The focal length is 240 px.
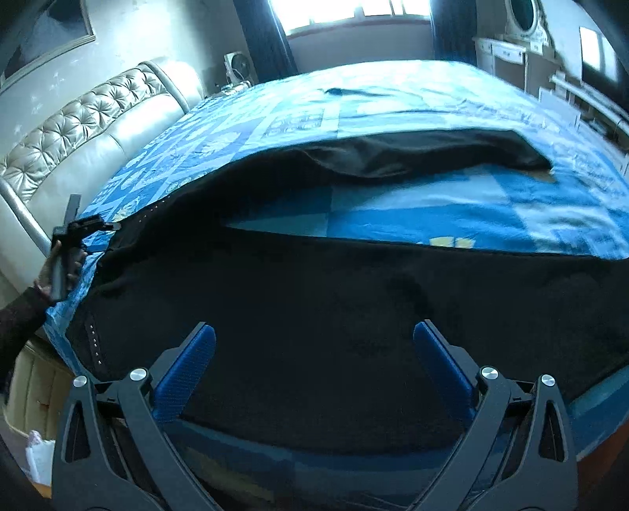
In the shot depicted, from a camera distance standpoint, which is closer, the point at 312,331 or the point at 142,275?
the point at 312,331

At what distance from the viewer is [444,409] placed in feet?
0.404

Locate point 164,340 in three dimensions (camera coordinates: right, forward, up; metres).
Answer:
(-0.160, 0.211, -0.093)

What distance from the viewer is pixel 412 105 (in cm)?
48.8

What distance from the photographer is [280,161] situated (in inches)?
11.17

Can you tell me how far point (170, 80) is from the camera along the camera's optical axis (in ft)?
3.878

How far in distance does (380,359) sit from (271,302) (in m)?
0.109

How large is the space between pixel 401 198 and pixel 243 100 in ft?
3.871

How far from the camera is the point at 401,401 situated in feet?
0.450

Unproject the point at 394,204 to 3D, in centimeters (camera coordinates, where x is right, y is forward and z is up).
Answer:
(9.3, 26.9, 5.8)

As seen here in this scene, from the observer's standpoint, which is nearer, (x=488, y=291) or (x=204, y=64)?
(x=488, y=291)

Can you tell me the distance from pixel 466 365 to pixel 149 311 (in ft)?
1.028

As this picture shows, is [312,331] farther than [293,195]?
No

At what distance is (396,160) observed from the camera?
0.308m

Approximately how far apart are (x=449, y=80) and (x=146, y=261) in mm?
1102

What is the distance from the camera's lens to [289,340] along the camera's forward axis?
0.189 meters

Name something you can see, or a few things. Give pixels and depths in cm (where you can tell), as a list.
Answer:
- blue patterned bedspread [491,213]: 22.3 cm
- window [353,11]
- tufted cream headboard [90,130]
- TV [596,47]
- round mirror [522,16]

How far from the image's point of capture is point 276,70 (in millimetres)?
2405
